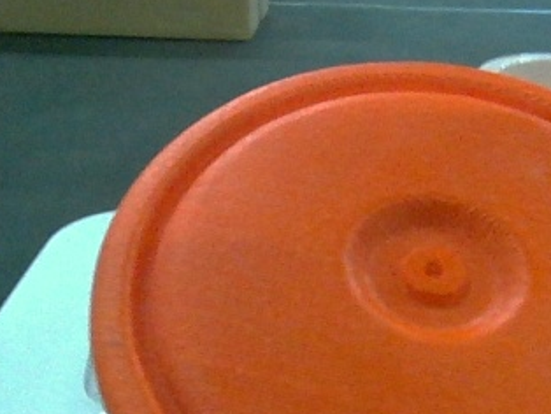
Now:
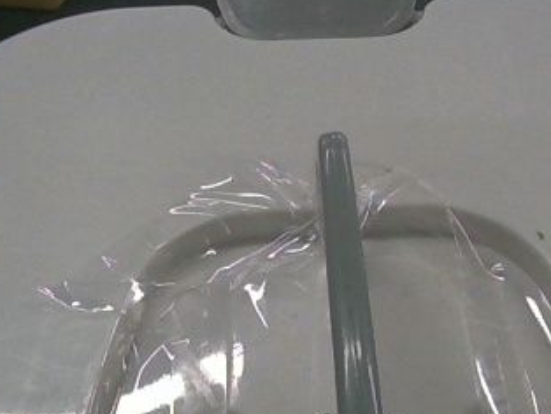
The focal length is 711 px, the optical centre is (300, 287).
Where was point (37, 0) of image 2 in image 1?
[235, 33]
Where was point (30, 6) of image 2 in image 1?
[229, 38]
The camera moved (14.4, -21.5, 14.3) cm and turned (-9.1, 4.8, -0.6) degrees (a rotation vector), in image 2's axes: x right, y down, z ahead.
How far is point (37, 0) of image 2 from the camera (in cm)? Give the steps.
In image 1: (235, 33)
Lens distortion: small
With the camera's turn undone = (235, 33) rotated by (9.1, -4.8, 0.6) degrees = (171, -108)
Disparity in x = 171 − 37 = 134 px
Pixels from centre = 171 − 300 = -129 px
Depth = (focal length × move right − pixels from centre × move ahead) / disparity = (711 × 14.4 − (-129) × 14.3) / 134 = (10238.4 − (-1844.7)) / 134 = 12083.1 / 134 = 90.2 cm
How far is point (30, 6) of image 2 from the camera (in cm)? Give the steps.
In image 1: (229, 38)
Lens distortion: small
With the camera's turn undone = (229, 38) rotated by (9.1, -4.8, 0.6) degrees = (164, -103)
Disparity in x = 164 − 30 = 134 px
Pixels from centre = 164 − 300 = -136 px
Depth = (focal length × move right − pixels from centre × move ahead) / disparity = (711 × 14.4 − (-136) × 14.3) / 134 = (10238.4 − (-1944.8)) / 134 = 12183.2 / 134 = 90.9 cm
